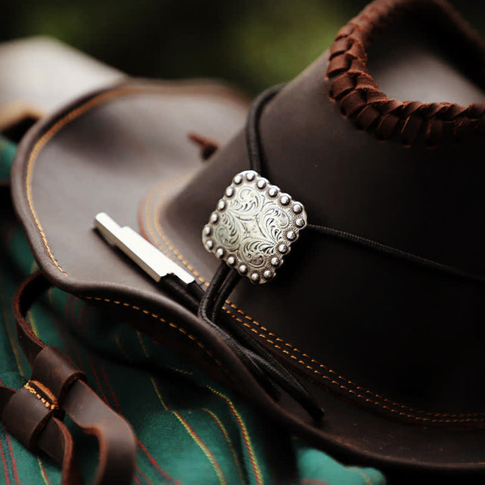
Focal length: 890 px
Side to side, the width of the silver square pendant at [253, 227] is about forty millimetres.
